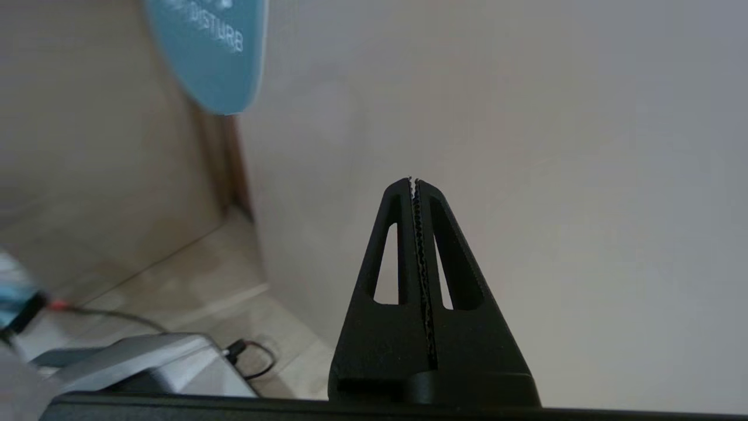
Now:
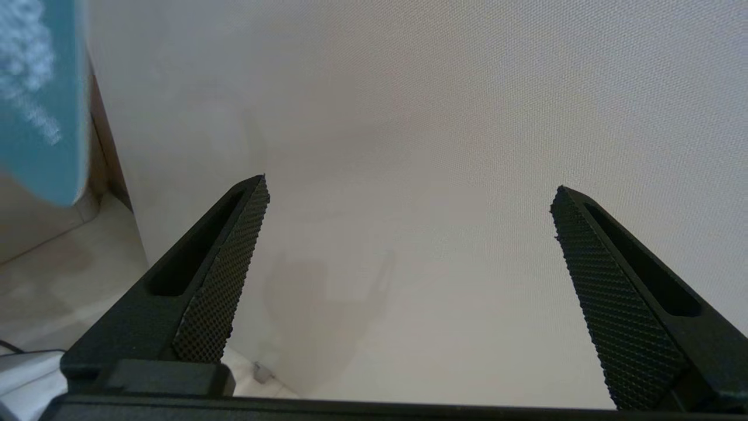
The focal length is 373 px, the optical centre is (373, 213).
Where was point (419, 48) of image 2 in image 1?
[516, 45]
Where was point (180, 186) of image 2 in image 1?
[294, 193]
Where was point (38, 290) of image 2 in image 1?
[181, 286]
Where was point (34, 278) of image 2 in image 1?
[178, 276]
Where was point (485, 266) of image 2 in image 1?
[591, 260]
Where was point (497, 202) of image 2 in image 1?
[602, 191]
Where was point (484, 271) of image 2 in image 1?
[590, 264]
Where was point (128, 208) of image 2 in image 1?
[247, 218]
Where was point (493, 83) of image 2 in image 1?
[594, 70]
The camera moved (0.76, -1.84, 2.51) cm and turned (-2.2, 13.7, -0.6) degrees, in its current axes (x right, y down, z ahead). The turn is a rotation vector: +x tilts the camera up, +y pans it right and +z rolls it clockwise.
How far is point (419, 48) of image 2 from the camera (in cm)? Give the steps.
In image 1: (516, 45)
Lens distortion: small
Without the rotation = (516, 45) rotated by (2.2, -13.7, 0.6) degrees = (424, 39)
Disparity in y = 39 - 48 = -9 px, too small to triangulate
Estimated depth ≈ 23.8 cm
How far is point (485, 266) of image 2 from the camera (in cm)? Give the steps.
In image 1: (591, 260)
Lens distortion: small
Without the rotation = (591, 260) rotated by (2.2, -13.7, 0.6) degrees = (483, 243)
Disparity in y = 243 - 266 = -23 px
Pixels from centre = 243 - 213 = 30 px
Depth = (focal length · move down - pixels from centre · move ahead) / disparity = (373 · (-1.84) - 30 · 2.51) / (-23) = (-686.32 - 75.3) / (-23) = -761.62 / (-23) = 33.1 cm
